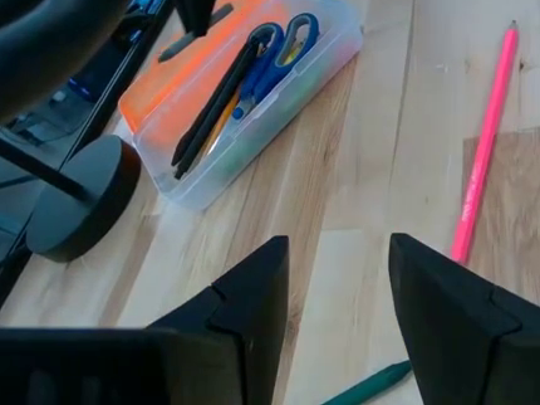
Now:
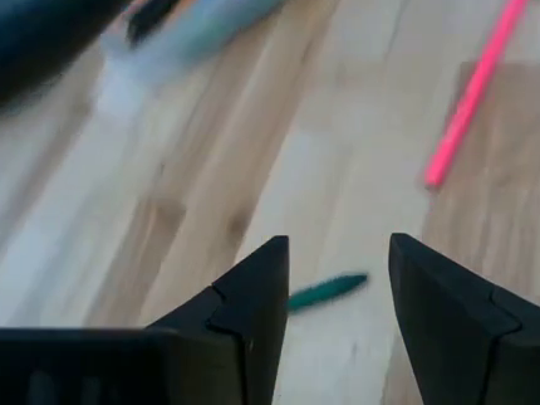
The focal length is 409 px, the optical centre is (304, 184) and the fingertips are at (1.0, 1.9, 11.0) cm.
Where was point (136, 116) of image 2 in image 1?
[190, 235]
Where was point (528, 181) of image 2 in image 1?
out of view
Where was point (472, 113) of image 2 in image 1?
[483, 186]
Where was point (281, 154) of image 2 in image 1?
[318, 252]
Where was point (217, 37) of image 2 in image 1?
[246, 157]
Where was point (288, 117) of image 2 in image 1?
[319, 216]
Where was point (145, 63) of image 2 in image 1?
[190, 190]
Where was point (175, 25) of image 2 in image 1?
[209, 154]
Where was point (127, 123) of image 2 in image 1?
[183, 243]
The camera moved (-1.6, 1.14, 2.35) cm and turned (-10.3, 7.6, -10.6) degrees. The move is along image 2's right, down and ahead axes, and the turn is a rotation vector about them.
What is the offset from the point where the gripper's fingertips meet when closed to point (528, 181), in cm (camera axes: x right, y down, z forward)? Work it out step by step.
In image 1: out of view, so can't triangulate
Depth ≈ 18.2 cm
Right of the camera = (x − centre x) × depth / focal length = (528 − 304) × 18.2 / 409 = 10.0 cm
Down from the camera = (y − centre y) × depth / focal length = (181 − 184) × 18.2 / 409 = -0.1 cm
From the fingertips = (right, down, depth) − fingertips = (10.0, -0.1, 18.2) − (1.0, 1.9, 11.0) = (9.0, -2.0, 7.2) cm
Would closing now pinch that exact spot? no
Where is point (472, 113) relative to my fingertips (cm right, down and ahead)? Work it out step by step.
In image 1: (483, 186)
Lens distortion: small
With the camera's turn undone = (483, 186) rotated by (10.3, -7.6, 10.6) degrees = (426, 141)
Disparity in x = 426 − 472 = -46 px
Pixels from centre = 426 − 304 = 122 px
Depth = (focal length × move right − pixels from centre × move ahead) / disparity = (409 × (-1.6) − 122 × 2.35) / (-46) = (-654.4 − 286.7) / (-46) = -941.1 / (-46) = 20.5 cm
Right of the camera = (x − centre x) × depth / focal length = (472 − 304) × 20.5 / 409 = 8.4 cm
Down from the camera = (y − centre y) × depth / focal length = (113 − 184) × 20.5 / 409 = -3.6 cm
From the fingertips = (right, down, depth) − fingertips = (8.4, -3.6, 20.5) − (1.0, 1.9, 11.0) = (7.4, -5.5, 9.5) cm
Would closing now pinch that exact spot? no
